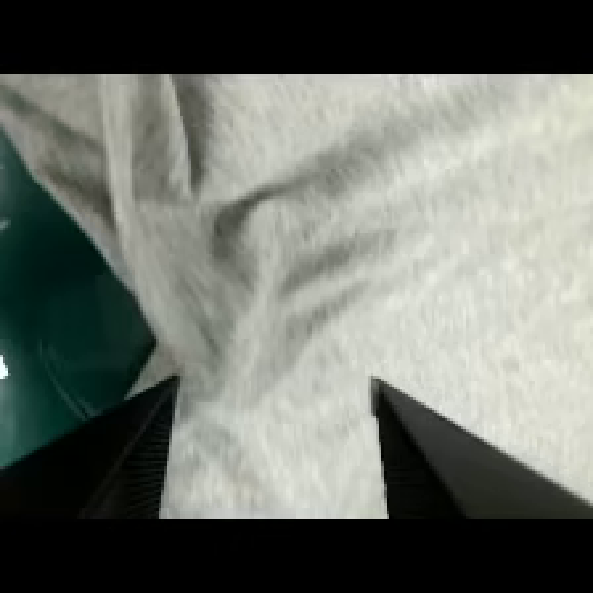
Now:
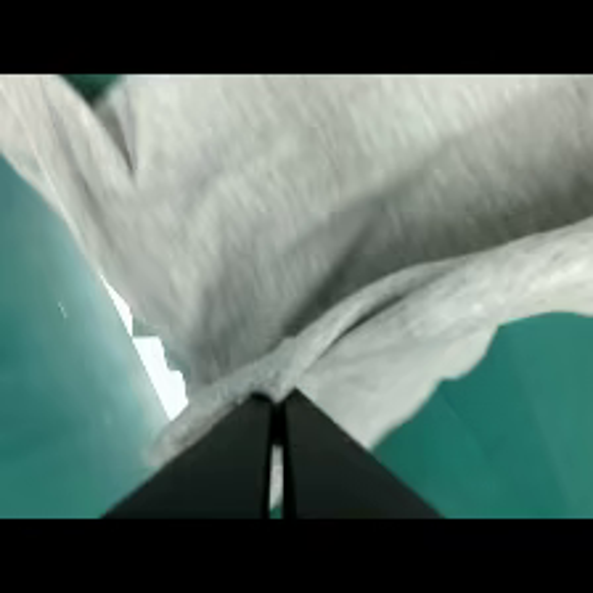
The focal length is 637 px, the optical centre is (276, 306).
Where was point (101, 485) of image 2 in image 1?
out of view
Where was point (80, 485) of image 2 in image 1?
out of view
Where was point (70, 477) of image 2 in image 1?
out of view
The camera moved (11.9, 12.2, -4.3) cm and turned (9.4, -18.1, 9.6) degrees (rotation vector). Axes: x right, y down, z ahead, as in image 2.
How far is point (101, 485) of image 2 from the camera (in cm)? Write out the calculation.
In image 1: out of view, so can't triangulate
Estimated depth ≈ 31.0 cm
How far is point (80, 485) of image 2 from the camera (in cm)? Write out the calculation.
In image 1: out of view, so can't triangulate
Estimated depth ≈ 31.0 cm
